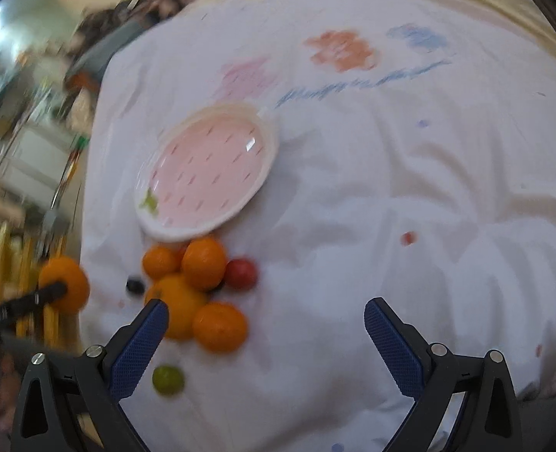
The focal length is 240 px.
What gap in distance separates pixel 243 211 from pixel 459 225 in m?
0.208

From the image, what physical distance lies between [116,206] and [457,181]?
0.423 metres

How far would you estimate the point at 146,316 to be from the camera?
0.088 m

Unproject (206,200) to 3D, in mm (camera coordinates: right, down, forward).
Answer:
(-83, -30, 267)

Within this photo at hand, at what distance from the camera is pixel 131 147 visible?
34.7cm

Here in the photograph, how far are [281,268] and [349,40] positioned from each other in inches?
14.89

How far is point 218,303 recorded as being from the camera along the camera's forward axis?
18.1cm

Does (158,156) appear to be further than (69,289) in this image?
Yes

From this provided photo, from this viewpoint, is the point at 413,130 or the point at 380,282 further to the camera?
the point at 413,130

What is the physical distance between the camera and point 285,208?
222 millimetres

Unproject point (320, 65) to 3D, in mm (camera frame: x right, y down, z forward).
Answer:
(65, -237, 288)

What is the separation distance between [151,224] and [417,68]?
400mm

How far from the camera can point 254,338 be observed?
176 millimetres

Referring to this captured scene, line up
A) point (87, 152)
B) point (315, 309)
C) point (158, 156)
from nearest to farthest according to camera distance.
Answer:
1. point (315, 309)
2. point (158, 156)
3. point (87, 152)

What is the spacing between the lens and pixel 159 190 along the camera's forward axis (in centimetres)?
28.8

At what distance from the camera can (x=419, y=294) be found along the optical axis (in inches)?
5.88

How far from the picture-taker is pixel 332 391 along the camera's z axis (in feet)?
0.452

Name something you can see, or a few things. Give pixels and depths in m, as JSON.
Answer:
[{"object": "small dark fruit", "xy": [135, 284], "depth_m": 0.230}, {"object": "small green fruit", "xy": [166, 378], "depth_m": 0.163}]
